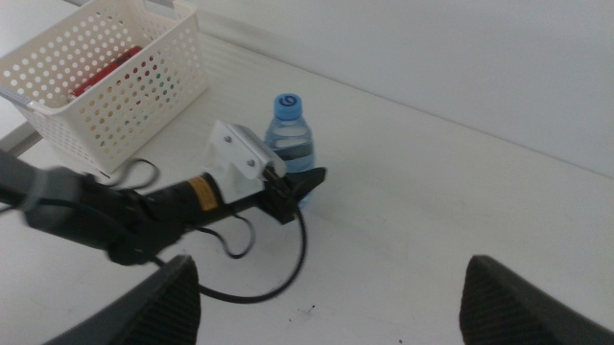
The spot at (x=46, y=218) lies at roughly 14 inches from the camera.
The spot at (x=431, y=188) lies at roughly 24 inches from the camera.
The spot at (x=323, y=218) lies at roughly 23 inches from the camera.
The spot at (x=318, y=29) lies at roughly 29 inches from the camera.
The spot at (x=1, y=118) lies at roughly 29 inches from the camera.
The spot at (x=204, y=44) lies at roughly 33 inches from the camera.
